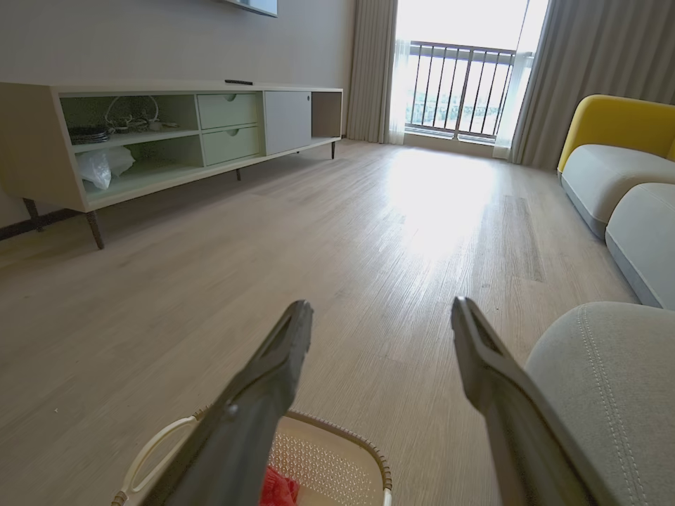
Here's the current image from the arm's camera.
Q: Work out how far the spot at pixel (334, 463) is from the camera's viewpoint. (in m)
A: The distance from the camera to the spot at pixel (334, 463) is 0.46 m.
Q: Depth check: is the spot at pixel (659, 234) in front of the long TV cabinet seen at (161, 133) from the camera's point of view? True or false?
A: True
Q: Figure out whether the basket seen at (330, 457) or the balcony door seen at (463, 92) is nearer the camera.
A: Out of the balcony door seen at (463, 92) and the basket seen at (330, 457), closest to the camera is the basket.
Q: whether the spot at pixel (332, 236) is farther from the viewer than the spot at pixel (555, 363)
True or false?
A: True
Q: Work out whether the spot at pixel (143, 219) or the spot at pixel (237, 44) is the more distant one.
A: Of the spot at pixel (143, 219) and the spot at pixel (237, 44), the one sitting further away is the spot at pixel (237, 44).
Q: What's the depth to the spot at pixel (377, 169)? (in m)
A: The spot at pixel (377, 169) has a depth from the camera of 2.53 m.
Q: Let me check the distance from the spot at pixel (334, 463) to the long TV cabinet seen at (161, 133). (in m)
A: The estimated distance from the long TV cabinet seen at (161, 133) to the spot at pixel (334, 463) is 1.34 m.
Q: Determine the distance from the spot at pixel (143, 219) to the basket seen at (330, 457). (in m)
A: The basket seen at (330, 457) lies at a distance from the spot at pixel (143, 219) of about 1.39 m.
